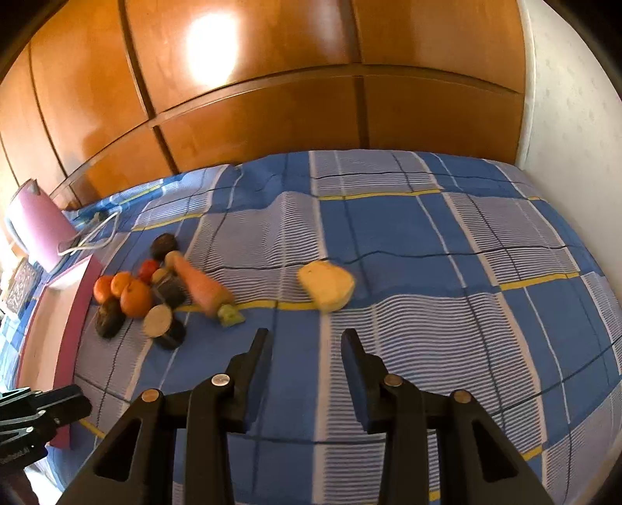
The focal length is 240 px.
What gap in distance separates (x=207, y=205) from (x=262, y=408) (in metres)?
0.294

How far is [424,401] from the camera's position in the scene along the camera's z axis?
0.068m

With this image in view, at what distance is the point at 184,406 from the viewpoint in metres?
0.068

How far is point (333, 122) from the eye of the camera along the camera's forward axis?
0.363m

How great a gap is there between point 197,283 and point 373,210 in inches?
8.19

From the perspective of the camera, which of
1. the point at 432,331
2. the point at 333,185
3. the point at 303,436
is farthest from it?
the point at 333,185

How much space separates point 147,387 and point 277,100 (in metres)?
0.443

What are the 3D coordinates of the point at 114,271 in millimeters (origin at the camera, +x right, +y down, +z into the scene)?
(-296, 0, 280)

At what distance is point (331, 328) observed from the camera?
181 mm

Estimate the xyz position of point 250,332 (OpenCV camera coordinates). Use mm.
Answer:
(-46, 50, 188)

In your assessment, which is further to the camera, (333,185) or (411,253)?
(333,185)

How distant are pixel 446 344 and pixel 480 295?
0.064m

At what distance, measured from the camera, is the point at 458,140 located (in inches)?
13.89

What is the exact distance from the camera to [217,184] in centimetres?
34.5

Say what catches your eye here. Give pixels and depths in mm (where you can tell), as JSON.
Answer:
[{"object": "white wall", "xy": [575, 117]}, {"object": "carrot", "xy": [200, 286], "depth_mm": 203}, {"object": "pink-rimmed white tray", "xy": [78, 311]}, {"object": "pink kettle", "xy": [37, 225]}]

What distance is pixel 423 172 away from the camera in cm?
30.3

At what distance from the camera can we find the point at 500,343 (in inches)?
5.48

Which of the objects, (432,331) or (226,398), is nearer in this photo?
(226,398)
